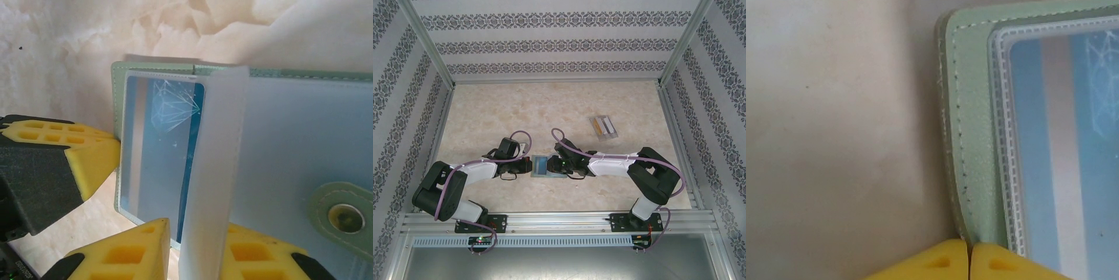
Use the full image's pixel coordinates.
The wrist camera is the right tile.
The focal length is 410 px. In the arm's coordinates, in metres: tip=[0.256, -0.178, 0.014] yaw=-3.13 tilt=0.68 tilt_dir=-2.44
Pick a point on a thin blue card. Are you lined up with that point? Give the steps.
Thin blue card: pixel (1110, 152)
Going straight down, the gripper lands at: (963, 259)
Offset right in the image ≈ 0.036 m
Offset up in the image ≈ 0.025 m
Image right, in the arm's axes = (cos(yaw), sin(yaw)) = (cos(-3.13), sin(-3.13)) = (-1.000, -0.012)
Image up, in the arm's axes = (-sin(yaw), cos(yaw)) = (0.012, -1.000)
Move = offset right × image right + offset up × image up = 0.036 × (-1.000, -0.012) + 0.025 × (0.012, -1.000) = (-0.036, -0.025) m
Goal = tip + move = (0.256, -0.178) + (-0.036, -0.025) = (0.220, -0.203) m
Distance to move = √((-0.036)² + (-0.025)²) = 0.044 m
Lined up (within 0.02 m)? 0.044 ≥ 0.02, so no
